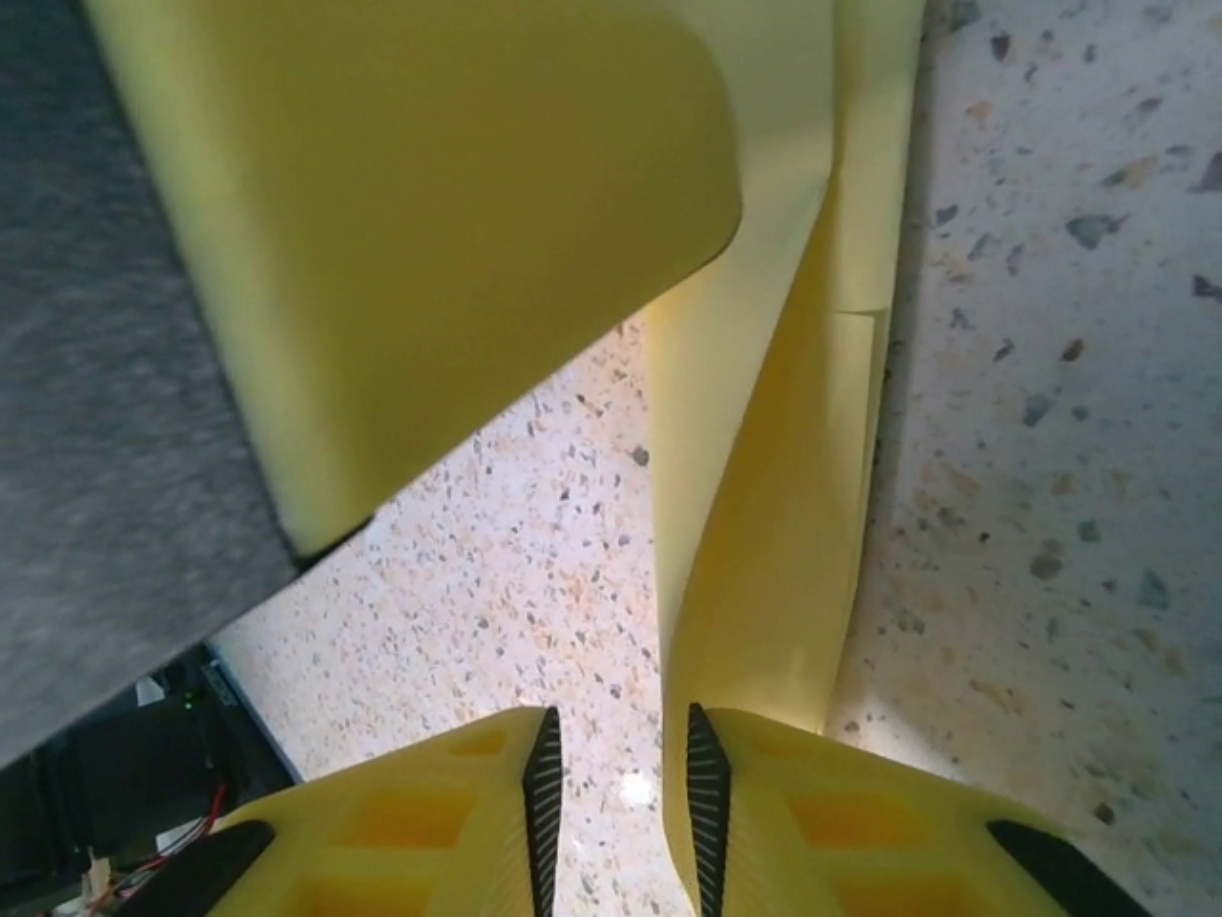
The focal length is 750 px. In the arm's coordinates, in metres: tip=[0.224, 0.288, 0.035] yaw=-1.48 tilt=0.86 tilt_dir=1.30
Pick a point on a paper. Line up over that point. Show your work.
Paper: at (764, 535)
Spot straight below the gripper: (744, 683)
Gap right in the image ≈ 0.003 m
Gap up in the image ≈ 0.023 m
Image right, in the arm's axes = (cos(yaw), sin(yaw)) = (cos(-1.48), sin(-1.48)) = (0.091, -0.996)
Image up, in the arm's axes = (-sin(yaw), cos(yaw)) = (0.996, 0.091)
Move = gap right × image right + gap up × image up = 0.003 × (0.091, -0.996) + 0.023 × (0.996, 0.091) = (0.023, -0.001) m
Goal = tip + move = (0.224, 0.288) + (0.023, -0.001) = (0.247, 0.287) m
Distance to move = √(0.023² + (-0.001)²) = 0.023 m
Lined up before moving (within 0.02 m)? 0.023 ≥ 0.02, so no
